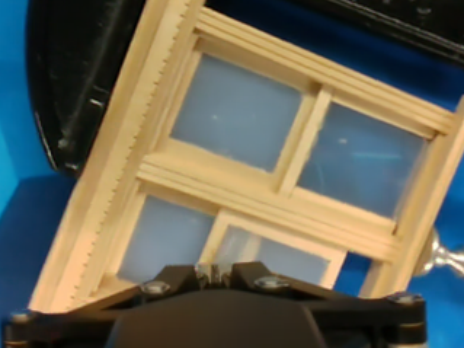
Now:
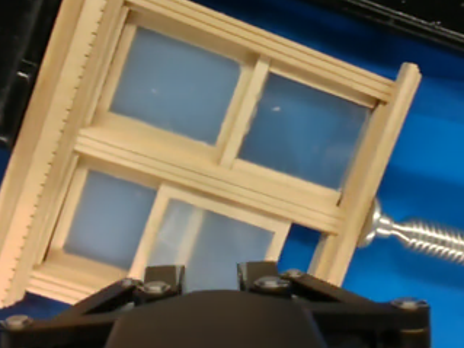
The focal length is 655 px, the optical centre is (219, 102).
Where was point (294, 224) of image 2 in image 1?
[350, 253]
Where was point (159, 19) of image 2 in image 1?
[226, 47]
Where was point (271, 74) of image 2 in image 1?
[333, 104]
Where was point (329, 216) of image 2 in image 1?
[385, 244]
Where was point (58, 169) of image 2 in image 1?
[121, 196]
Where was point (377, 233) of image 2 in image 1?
[435, 263]
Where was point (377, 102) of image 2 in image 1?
[435, 133]
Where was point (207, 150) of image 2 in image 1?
[265, 177]
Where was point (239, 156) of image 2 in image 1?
[298, 184]
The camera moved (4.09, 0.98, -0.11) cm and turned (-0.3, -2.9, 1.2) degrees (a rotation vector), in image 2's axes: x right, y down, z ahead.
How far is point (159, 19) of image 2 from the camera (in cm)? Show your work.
In image 1: (226, 47)
Lens distortion: small
Without the rotation = (226, 47) rotated by (0.3, 2.9, -1.2) degrees = (258, 43)
Parallax in x = 258 - 159 = 99 px
Pixels from centre = 258 - 219 = 39 px
Depth = (focal length × move right - pixels from centre × move ahead) / parallax = (655 × 4.09 - 39 × (-0.11)) / 99 = (2678.95 - (-4.29)) / 99 = 2683.24 / 99 = 27.1 cm
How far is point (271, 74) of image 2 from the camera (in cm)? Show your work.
In image 1: (333, 104)
Lens distortion: small
Without the rotation = (333, 104) rotated by (0.3, 2.9, -1.2) degrees = (367, 98)
Parallax in x = 367 - 271 = 96 px
Pixels from centre = 367 - 219 = 148 px
Depth = (focal length × move right - pixels from centre × move ahead) / parallax = (655 × 4.09 - 148 × (-0.11)) / 96 = (2678.95 - (-16.28)) / 96 = 2695.23 / 96 = 28.1 cm
